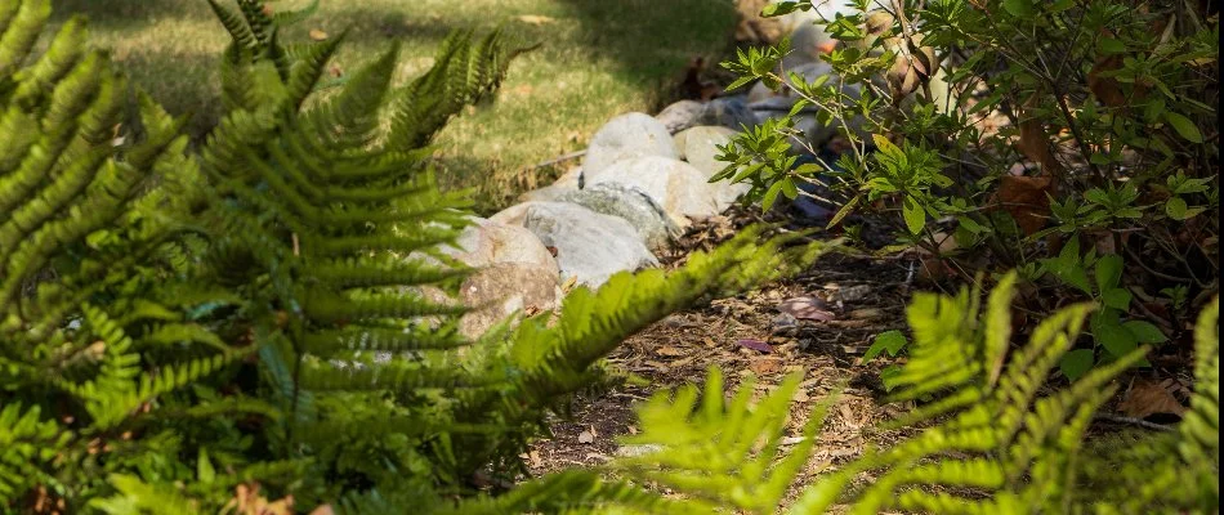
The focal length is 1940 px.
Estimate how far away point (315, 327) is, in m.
1.449
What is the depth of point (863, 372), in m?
2.629
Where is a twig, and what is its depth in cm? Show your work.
Position in the image: (1133, 421)
Edges: (1093, 415), (1173, 429)
Size in the image = √((1173 - 1093)² + (429 - 415)²) = 81 px
True size ≈ 9.8 cm
Distance = focal length × true size / size in the image = 1940 × 9.8 / 81 = 234.7 cm
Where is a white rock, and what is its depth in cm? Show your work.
Position in the image: (583, 240)
Edges: (504, 210), (656, 265)
Size in the image = √((656 - 504)² + (265 - 210)²) = 162 px
True size ≈ 25.5 cm
Distance = focal length × true size / size in the image = 1940 × 25.5 / 162 = 305.4 cm
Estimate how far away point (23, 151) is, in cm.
144.1
